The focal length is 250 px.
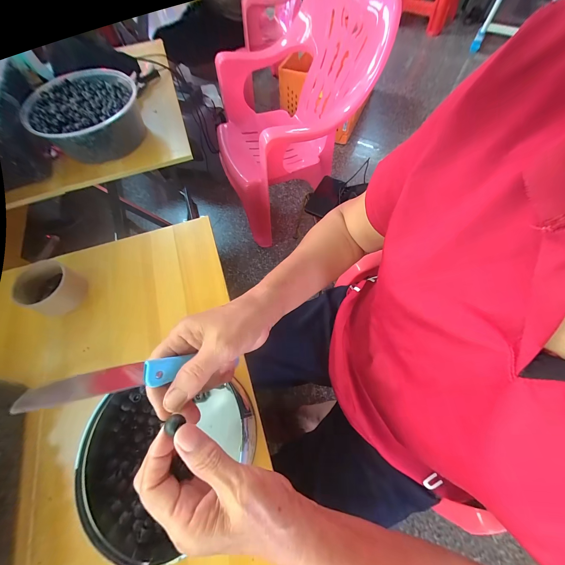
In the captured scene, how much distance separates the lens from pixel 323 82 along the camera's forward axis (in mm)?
808

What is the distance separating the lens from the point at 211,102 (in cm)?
110.5

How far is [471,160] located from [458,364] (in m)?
0.151

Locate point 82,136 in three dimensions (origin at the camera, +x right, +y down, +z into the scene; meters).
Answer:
(-0.412, -0.300, 0.508)

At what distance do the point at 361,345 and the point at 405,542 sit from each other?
7.47 inches

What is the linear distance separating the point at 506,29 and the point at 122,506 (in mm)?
2780

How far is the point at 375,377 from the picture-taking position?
315mm

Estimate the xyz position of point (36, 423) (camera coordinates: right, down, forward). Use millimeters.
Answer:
(-341, 195, 341)

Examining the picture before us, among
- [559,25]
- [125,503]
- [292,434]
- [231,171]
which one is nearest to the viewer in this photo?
[559,25]

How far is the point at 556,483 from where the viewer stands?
14.1cm

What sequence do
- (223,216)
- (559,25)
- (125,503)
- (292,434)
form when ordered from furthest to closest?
(223,216) → (292,434) → (125,503) → (559,25)

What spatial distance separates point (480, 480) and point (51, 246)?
1.608m

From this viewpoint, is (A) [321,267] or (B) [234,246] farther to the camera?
(B) [234,246]

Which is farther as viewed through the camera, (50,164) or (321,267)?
(50,164)

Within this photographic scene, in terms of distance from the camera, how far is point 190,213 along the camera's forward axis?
1216 millimetres

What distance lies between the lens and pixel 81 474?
266mm

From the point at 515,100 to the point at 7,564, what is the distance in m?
0.647

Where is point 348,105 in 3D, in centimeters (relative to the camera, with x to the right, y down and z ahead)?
(17.9, -48.0, 66.8)

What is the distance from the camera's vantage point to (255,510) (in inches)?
6.84

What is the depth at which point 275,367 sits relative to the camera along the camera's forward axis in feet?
1.559

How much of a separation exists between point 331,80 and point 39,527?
115.8cm

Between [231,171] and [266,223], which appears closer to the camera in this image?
[231,171]

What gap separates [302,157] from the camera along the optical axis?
87.8cm
